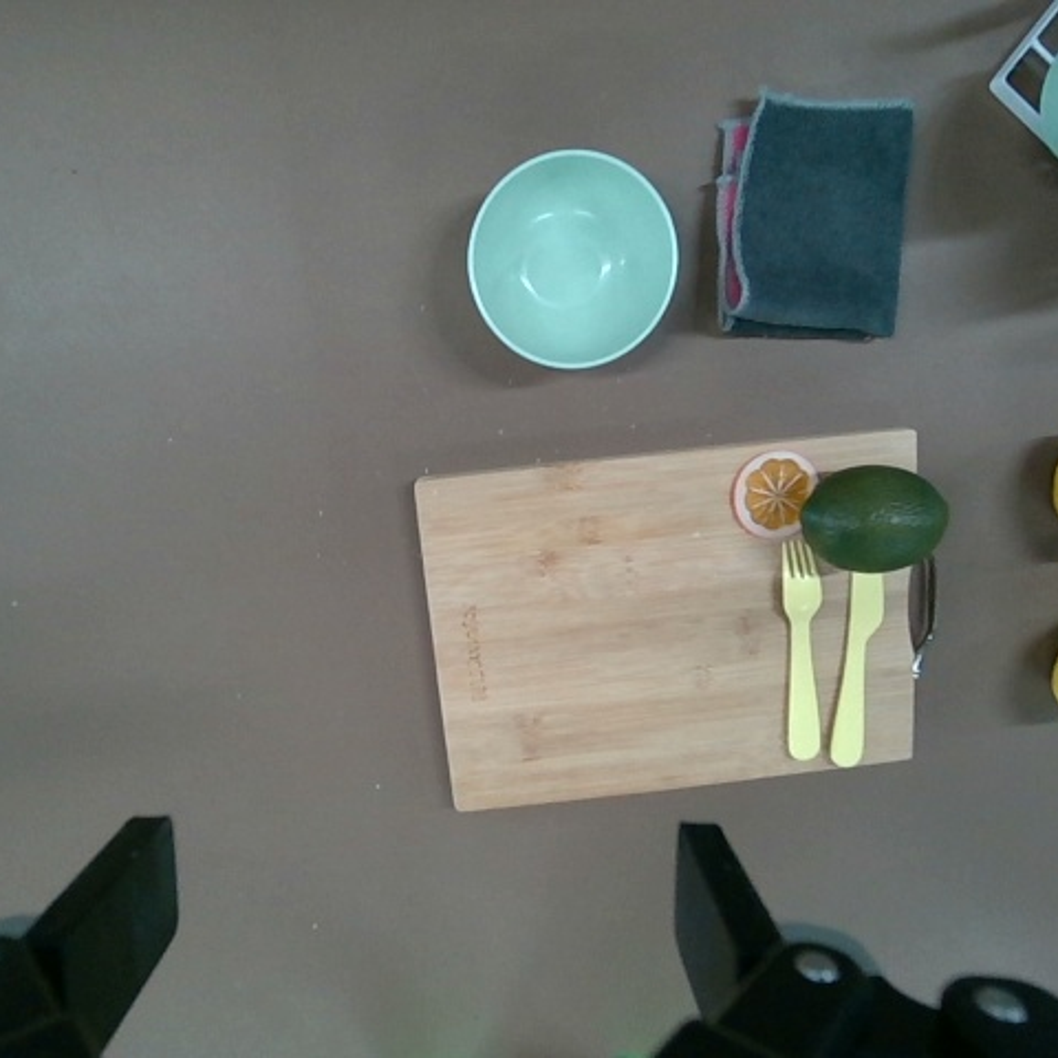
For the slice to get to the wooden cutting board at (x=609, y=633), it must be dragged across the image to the left.
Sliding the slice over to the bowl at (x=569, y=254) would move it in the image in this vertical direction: up.
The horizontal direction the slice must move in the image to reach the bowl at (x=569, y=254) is left.
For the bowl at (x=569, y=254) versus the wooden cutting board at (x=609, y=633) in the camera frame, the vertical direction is up.
